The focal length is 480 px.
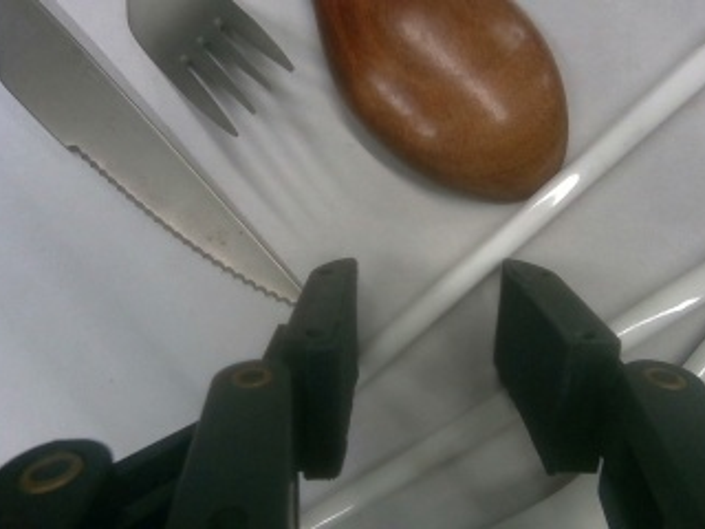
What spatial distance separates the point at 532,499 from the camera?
106mm

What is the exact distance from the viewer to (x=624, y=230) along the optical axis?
10.3 cm

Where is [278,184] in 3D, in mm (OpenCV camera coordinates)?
(-17, -19, 115)

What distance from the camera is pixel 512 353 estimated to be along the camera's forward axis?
0.276ft

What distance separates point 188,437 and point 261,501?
0.071 feet

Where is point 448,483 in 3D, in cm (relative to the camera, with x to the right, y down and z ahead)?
(2.2, 5.1, 10.9)

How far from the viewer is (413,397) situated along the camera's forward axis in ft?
0.362

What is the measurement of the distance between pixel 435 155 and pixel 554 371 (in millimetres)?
50

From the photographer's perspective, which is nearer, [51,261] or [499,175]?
[499,175]

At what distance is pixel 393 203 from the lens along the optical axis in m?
0.111

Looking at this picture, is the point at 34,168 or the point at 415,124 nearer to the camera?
the point at 415,124

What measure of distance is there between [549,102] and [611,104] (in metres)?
0.020

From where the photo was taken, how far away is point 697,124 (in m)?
0.100

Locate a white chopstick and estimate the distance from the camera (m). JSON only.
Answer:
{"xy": [580, 184], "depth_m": 0.104}

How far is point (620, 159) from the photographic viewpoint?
0.103 meters

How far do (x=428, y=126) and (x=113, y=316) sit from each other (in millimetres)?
88

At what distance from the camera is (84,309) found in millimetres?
123
